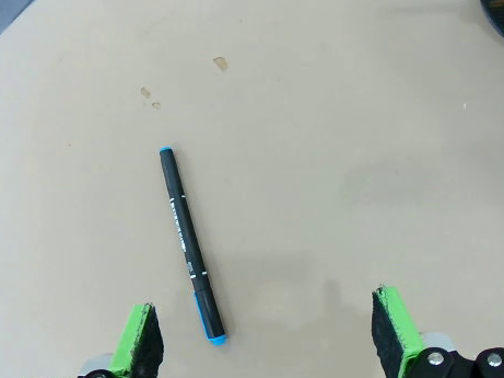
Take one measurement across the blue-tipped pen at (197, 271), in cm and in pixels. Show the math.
True size ≈ 13.0 cm
Endpoints: (162, 148), (218, 344)
Apparent size = √((218 - 162)² + (344 - 148)²) = 204 px
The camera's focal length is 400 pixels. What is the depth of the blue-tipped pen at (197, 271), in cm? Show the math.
Depth = focal length × true size / apparent size = 400 × 13.0 / 204 = 25.5 cm
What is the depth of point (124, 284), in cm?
25.8
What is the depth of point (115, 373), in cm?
10.1
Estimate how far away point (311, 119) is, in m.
0.249
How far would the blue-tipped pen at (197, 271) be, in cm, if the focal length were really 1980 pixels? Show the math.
Depth = focal length × true size / apparent size = 1980 × 13.0 / 204 = 126.2 cm
